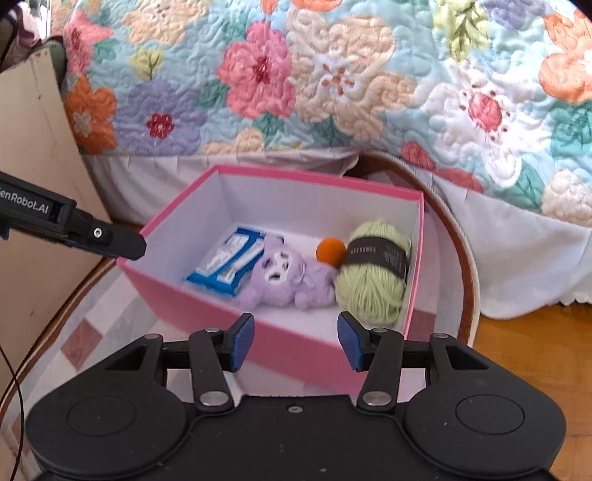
Q1. Find the distance between the box at (x=192, y=307) and the camera.
A1. Depth: 224 millimeters.

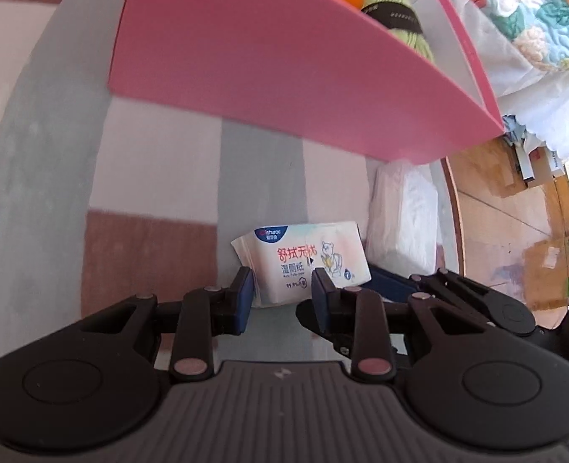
Q2. Find the distance between point (x=333, y=312) and the camera.
A2. Depth: 106 millimeters.

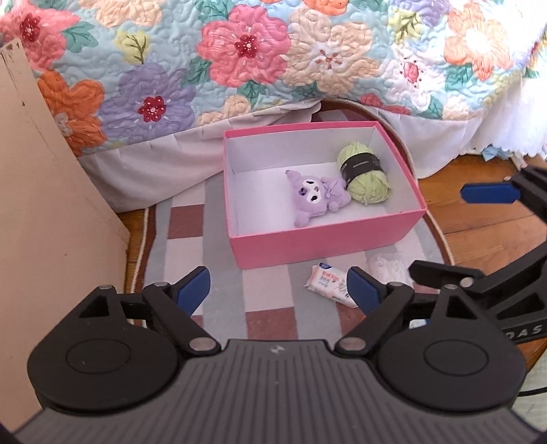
Q3. Find the distance between the purple plush toy at (x=316, y=200) and the camera.
A3. Depth: 420 millimeters.

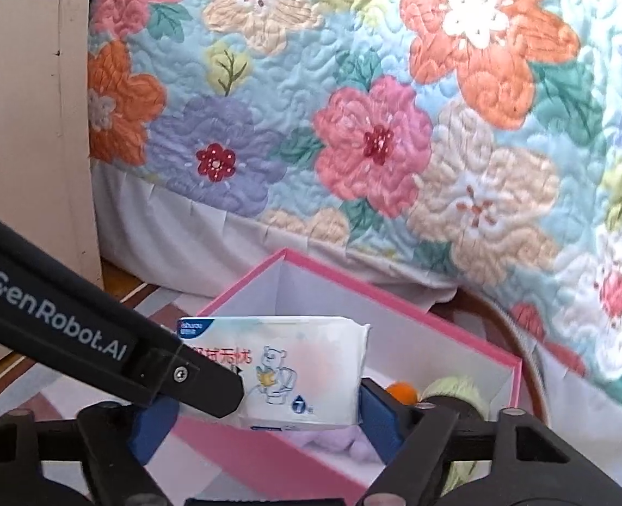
Q4. Find the distance between point (x=183, y=11) and the camera.
A4. Depth: 376 millimeters.

